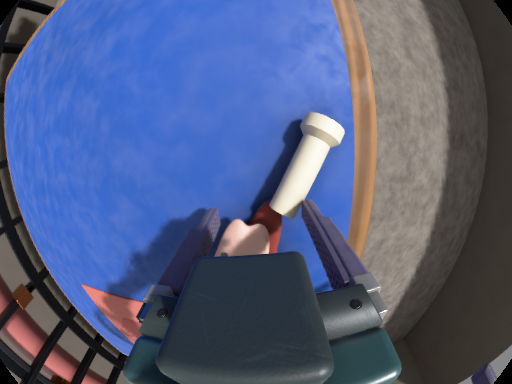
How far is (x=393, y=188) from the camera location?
988 mm

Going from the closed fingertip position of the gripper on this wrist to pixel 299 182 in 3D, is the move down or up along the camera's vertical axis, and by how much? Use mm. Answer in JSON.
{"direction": "up", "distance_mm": 27}

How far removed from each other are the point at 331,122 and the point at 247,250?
14.2cm

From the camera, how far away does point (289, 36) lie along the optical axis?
144mm

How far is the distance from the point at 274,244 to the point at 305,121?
13.0 centimetres

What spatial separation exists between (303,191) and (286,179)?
0.019 m

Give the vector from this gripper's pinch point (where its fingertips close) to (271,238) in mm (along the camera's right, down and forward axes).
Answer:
(13, 31, 25)

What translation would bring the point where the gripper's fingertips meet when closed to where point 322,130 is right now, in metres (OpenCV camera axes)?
(0.052, -0.071, -0.025)

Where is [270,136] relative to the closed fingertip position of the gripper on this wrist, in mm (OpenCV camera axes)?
(11, -76, 15)

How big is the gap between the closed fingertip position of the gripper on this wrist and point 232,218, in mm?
57

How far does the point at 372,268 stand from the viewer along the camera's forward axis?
1.218 m

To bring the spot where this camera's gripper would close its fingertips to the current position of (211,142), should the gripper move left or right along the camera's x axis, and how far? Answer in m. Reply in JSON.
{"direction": "left", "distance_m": 0.051}

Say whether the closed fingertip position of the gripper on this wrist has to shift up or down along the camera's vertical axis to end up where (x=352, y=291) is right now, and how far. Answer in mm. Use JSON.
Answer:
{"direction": "down", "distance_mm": 16}

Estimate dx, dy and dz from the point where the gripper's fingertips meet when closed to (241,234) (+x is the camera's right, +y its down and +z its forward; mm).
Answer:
(-18, 23, 9)

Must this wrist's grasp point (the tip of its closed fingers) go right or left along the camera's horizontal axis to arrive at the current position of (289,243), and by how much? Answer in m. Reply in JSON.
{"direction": "right", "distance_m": 0.039}

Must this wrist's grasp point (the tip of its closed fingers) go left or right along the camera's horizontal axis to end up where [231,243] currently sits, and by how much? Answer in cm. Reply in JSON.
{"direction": "left", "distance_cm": 2.8}

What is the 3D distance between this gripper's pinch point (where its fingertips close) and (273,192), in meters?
0.042

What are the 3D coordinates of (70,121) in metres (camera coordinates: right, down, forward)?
(-0.293, -0.111, 0.168)

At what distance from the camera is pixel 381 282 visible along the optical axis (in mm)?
1288

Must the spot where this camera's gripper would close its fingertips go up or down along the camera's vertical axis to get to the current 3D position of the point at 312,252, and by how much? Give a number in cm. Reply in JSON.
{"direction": "down", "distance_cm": 6.2}
